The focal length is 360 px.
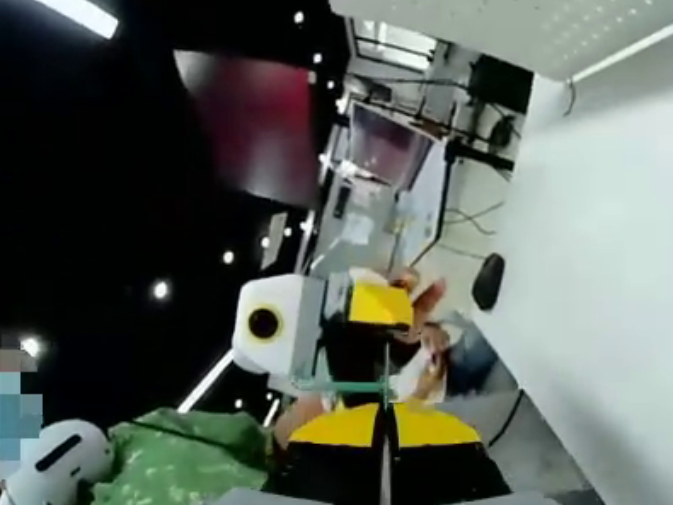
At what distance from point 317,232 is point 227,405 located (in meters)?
3.433

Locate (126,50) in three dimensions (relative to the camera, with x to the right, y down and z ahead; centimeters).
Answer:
(-172.2, -153.6, 216.1)

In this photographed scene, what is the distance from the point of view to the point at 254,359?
10.03 inches

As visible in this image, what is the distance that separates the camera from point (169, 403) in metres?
3.990

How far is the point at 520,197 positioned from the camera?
21.65 inches

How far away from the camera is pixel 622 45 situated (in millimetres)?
251

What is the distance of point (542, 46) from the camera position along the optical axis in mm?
345

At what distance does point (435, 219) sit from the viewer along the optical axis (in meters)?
0.751

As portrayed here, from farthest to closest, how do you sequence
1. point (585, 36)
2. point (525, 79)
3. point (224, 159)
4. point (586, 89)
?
point (525, 79)
point (224, 159)
point (586, 89)
point (585, 36)

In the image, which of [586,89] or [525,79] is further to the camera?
[525,79]

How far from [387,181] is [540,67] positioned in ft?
2.302

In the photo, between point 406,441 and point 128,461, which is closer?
point 406,441

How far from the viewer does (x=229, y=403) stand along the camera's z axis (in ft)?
17.170

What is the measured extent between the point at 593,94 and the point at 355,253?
19.933 ft

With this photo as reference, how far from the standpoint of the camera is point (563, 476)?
244mm

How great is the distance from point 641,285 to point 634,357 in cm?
6.1

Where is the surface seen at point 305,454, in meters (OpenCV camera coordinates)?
(-0.009, 0.048, 0.077)

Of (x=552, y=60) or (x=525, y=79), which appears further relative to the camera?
(x=525, y=79)

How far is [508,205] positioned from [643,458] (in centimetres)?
51.5

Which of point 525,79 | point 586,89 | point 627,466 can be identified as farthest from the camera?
point 525,79

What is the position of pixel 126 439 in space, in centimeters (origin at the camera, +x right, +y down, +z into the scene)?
(-24.2, 20.7, 31.4)

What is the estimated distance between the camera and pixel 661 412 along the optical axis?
15.5 centimetres

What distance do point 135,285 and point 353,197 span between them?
4.122 meters
